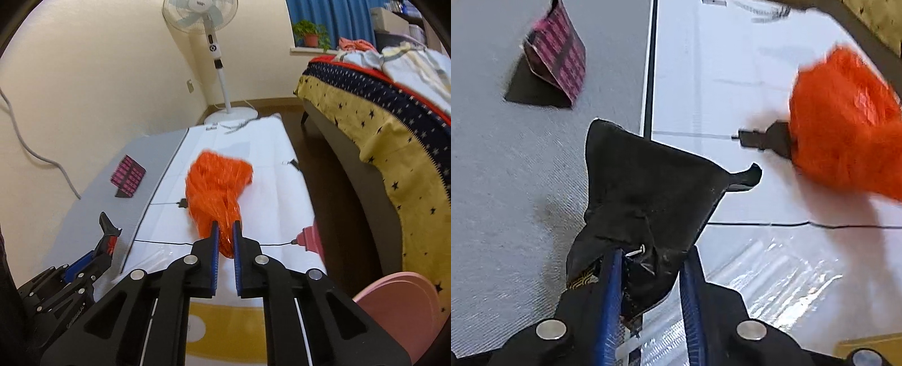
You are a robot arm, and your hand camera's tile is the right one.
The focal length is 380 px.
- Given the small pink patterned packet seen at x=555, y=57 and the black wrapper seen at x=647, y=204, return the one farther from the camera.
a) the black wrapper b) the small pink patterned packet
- b
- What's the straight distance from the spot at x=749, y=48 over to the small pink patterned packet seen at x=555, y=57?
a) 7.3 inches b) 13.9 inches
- a
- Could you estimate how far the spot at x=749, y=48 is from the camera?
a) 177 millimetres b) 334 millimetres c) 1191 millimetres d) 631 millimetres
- b
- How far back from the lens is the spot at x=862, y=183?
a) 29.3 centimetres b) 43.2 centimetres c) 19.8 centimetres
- c
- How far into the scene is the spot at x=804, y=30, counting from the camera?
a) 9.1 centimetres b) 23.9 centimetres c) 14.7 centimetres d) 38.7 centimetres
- d
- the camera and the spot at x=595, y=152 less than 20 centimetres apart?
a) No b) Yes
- b
